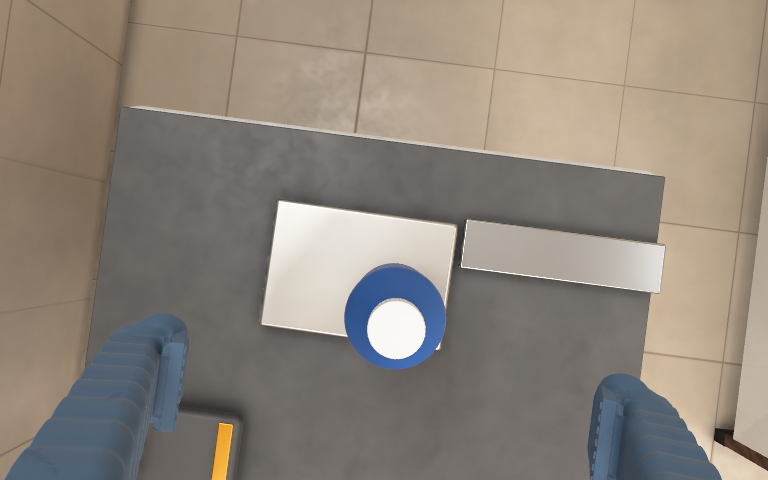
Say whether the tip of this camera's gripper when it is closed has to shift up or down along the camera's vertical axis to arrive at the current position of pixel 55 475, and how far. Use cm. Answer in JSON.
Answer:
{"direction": "up", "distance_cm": 2.6}

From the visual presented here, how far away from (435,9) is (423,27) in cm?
5.5

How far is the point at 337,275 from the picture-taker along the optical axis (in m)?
0.66

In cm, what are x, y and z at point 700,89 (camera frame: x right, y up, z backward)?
(79.9, 38.0, -154.0)

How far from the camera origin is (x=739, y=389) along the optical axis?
144.6cm

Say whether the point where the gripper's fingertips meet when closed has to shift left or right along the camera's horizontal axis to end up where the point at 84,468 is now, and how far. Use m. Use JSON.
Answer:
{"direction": "left", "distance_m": 0.064}

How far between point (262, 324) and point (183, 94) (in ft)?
3.52

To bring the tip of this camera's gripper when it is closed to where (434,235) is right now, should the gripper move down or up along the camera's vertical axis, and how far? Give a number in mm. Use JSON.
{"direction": "up", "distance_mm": 78}

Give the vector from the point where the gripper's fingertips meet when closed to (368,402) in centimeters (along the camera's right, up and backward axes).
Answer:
(-1.9, -10.5, -37.5)

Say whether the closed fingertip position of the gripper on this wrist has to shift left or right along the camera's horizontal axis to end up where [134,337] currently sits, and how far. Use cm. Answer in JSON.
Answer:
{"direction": "left", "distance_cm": 10.9}

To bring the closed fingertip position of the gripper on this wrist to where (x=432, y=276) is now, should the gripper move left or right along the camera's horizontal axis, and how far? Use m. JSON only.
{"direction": "right", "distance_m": 0.050}

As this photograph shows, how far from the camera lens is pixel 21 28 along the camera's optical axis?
3.732 ft

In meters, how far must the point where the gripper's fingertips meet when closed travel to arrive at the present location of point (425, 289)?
0.21

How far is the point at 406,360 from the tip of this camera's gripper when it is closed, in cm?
19.8

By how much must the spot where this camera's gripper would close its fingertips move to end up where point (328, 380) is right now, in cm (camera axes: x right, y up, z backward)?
(-6.3, -8.1, -37.6)

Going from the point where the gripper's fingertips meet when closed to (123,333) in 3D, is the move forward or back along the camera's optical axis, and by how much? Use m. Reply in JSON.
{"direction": "back", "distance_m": 0.029}

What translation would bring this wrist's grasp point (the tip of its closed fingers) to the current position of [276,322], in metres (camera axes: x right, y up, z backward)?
(-0.118, -0.016, -0.363)

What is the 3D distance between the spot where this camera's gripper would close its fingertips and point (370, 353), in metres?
0.20

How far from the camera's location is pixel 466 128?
60.73 inches

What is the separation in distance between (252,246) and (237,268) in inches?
1.15
